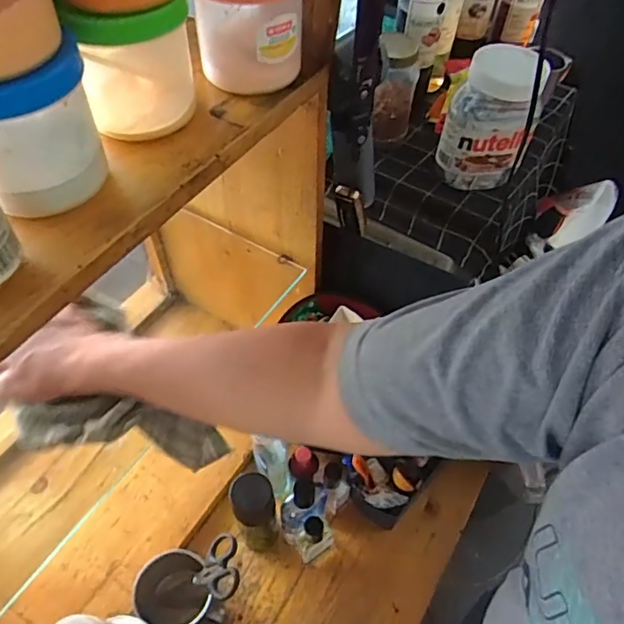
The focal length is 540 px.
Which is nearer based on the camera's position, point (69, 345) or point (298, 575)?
point (69, 345)

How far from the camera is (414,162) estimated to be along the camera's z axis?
73.3 centimetres

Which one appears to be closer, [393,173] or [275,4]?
[275,4]

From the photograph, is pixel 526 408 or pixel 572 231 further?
pixel 572 231

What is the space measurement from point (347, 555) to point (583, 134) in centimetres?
124.9

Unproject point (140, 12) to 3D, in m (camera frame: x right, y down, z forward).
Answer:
(-0.102, -0.179, 0.326)

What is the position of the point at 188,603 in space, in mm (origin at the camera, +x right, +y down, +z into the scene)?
(-151, 358, 667)

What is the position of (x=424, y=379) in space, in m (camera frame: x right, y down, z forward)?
(0.070, 0.042, 0.337)

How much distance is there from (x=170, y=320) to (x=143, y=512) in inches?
12.41

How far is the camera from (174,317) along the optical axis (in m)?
0.900

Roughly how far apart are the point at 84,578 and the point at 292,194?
0.516 meters

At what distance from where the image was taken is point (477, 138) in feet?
2.057

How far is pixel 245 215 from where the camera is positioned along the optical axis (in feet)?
2.151

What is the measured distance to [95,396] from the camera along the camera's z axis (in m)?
0.503

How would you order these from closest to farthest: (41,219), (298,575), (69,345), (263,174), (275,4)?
1. (41,219)
2. (275,4)
3. (69,345)
4. (263,174)
5. (298,575)

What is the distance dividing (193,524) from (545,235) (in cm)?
63.6

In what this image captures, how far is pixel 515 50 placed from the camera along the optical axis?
593 mm

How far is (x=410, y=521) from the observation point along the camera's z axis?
71.4cm

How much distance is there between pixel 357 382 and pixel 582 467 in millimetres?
152

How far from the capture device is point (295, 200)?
1.943ft

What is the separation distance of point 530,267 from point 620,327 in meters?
0.081

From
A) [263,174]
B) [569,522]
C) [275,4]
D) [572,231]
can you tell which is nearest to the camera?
[569,522]

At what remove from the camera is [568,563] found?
10.78 inches
